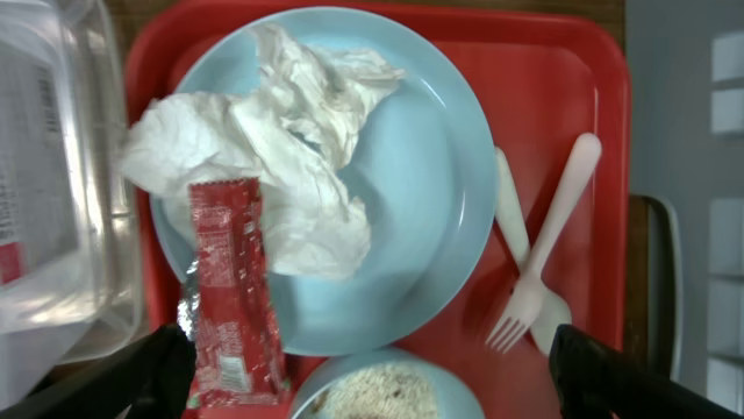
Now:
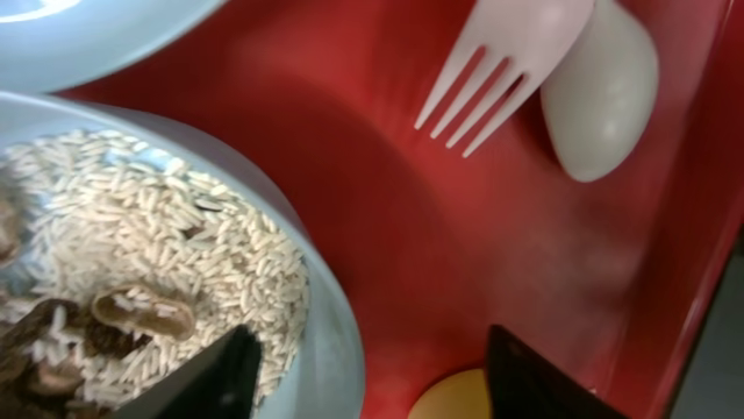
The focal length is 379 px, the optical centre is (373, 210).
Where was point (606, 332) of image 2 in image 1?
out of view
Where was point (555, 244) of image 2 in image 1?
[542, 387]
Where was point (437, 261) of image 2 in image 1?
[489, 399]
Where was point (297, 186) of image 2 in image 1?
hidden
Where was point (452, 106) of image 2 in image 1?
[498, 336]
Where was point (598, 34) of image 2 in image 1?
[546, 304]
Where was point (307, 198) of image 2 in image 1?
hidden
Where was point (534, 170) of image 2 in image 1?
[528, 352]
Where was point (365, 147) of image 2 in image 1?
[459, 349]
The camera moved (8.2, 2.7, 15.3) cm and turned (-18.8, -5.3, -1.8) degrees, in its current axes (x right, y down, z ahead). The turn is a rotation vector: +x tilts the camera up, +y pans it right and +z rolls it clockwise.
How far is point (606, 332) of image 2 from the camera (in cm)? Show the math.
Same point in image 1: out of view, so can't triangulate
Estimated depth ≈ 15.6 cm
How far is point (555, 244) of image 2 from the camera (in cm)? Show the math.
Same point in image 1: (542, 387)
Lens distortion: small
Without the rotation = (542, 387) rotated by (18.8, 5.3, 1.8) degrees = (564, 261)
Parallax in y = 261 − 244 = 17 px
Pixels from centre = 261 − 210 = 51 px
Depth = (focal length × move down − pixels from centre × move ahead) / parallax = (379 × 2.7 − 51 × 15.3) / 17 = (1023.3 − 780.3) / 17 = 243 / 17 = 14.3 cm
